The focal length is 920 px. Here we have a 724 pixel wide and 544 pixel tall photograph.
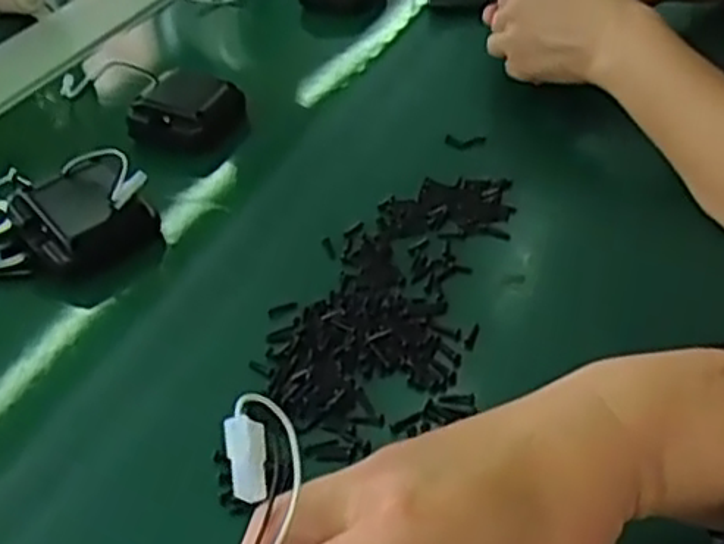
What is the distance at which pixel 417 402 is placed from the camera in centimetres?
42.4

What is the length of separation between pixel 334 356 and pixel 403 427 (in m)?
0.056

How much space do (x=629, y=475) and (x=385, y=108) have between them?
513 millimetres

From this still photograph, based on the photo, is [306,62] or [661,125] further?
[306,62]

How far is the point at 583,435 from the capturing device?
11.29 inches

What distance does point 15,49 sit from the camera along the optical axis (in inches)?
33.74

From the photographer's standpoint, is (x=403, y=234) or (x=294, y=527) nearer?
(x=294, y=527)

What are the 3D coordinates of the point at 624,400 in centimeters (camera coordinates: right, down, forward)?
(8.4, 4.1, 29.5)

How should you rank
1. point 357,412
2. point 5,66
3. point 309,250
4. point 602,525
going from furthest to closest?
point 5,66, point 309,250, point 357,412, point 602,525

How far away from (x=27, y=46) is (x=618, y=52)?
56.7 centimetres

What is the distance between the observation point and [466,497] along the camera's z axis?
27.1 cm

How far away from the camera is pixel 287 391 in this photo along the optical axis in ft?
1.427

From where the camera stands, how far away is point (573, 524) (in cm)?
28.1

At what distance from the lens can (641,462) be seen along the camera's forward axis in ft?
0.932

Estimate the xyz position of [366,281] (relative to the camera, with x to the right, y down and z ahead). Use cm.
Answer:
(0.2, 0.5, 49.6)

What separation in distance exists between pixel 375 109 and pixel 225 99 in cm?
14.6

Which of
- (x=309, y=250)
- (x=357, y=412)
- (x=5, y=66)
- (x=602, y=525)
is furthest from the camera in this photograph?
(x=5, y=66)

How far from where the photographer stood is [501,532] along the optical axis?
0.270 metres

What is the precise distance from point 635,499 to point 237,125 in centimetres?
46.2

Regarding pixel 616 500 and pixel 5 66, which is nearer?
pixel 616 500

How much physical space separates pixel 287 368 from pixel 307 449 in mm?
53

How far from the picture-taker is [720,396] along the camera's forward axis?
29.3 centimetres

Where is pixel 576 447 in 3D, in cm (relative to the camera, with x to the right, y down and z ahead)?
(6.7, 5.4, 28.5)
